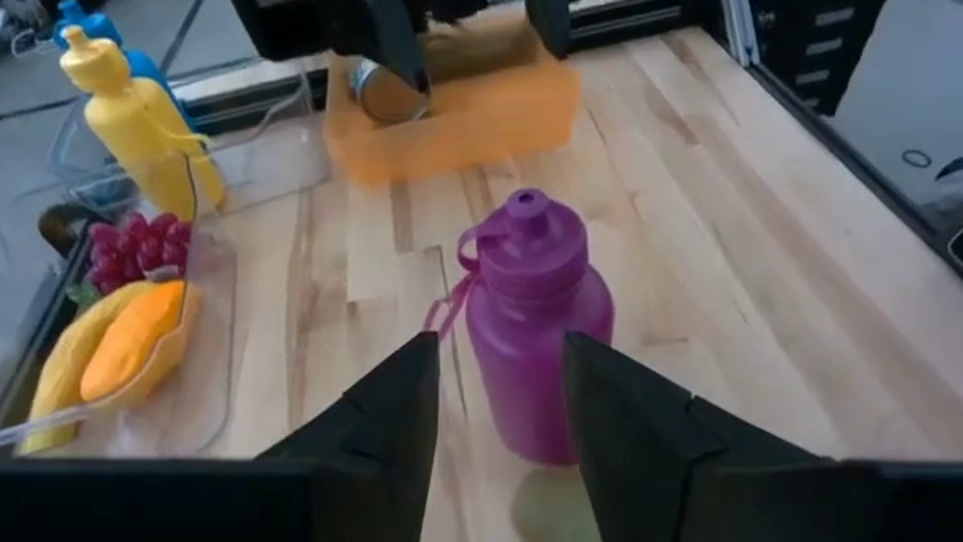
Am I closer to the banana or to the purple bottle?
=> Comparing the banana with the purple bottle, the fingertips are nearer to the purple bottle.
